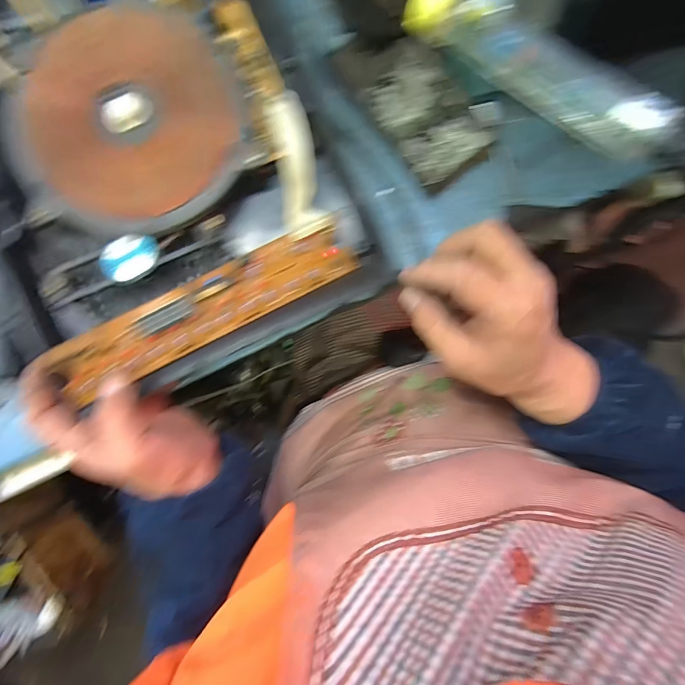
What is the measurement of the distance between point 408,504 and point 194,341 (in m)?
0.205

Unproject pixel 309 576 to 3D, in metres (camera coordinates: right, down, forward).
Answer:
(-0.018, 0.131, 0.202)

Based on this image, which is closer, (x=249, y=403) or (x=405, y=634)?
(x=405, y=634)

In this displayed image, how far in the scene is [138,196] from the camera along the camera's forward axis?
29.4 centimetres

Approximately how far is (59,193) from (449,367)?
1.091 feet

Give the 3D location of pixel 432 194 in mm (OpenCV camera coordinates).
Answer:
(79, -130, 317)

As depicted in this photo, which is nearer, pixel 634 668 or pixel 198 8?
pixel 634 668

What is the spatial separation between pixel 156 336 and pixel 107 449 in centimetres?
9.0

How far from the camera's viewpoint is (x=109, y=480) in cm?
27.1

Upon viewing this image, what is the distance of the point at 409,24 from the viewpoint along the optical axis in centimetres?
20.1

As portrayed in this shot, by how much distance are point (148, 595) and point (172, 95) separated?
16.29 inches

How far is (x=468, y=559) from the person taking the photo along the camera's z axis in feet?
0.619

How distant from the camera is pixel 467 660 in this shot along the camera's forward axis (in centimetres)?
15.7

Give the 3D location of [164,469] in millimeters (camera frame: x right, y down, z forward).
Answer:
(-138, 98, 279)

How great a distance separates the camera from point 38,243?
30.5 cm

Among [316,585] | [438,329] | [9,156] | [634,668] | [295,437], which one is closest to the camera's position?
[634,668]

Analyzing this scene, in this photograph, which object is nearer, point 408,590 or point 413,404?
point 408,590

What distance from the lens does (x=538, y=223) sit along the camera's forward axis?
0.900 metres

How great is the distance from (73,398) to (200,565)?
0.558 feet

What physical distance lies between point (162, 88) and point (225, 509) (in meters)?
0.344

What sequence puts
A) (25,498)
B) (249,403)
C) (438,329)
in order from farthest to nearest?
(249,403), (25,498), (438,329)

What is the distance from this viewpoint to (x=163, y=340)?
290mm

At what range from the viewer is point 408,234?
12.49 inches
